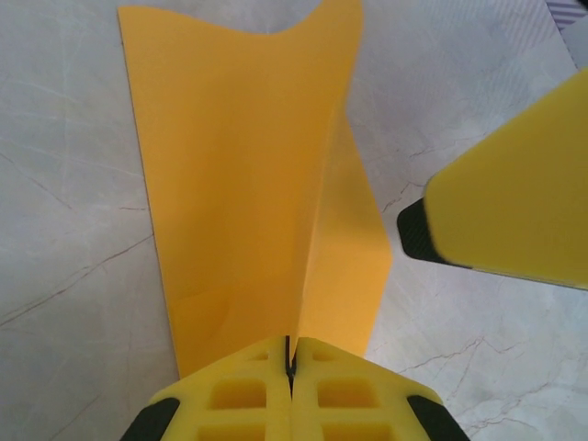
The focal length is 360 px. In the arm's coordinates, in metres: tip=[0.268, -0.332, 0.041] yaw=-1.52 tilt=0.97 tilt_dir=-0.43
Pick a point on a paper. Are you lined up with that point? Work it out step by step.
Paper: pixel (268, 224)
Where the gripper would land, going straight down: (249, 358)
Gap right in the image: about 0.004 m
Gap up in the image: about 0.044 m
Image right, in the arm's axes = (cos(yaw), sin(yaw)) = (cos(-1.52), sin(-1.52)) = (0.051, -0.999)
Image up, in the arm's axes = (-sin(yaw), cos(yaw)) = (0.999, 0.051)
Move = gap right * image right + gap up * image up = 0.004 * (0.051, -0.999) + 0.044 * (0.999, 0.051) = (0.044, -0.002) m
Target = tip + move = (0.268, -0.332) + (0.044, -0.002) = (0.312, -0.334) m
Length of the move = sqrt(0.044^2 + (-0.002)^2) = 0.044 m
Lined up (within 0.02 m)? 0.044 >= 0.02, so no
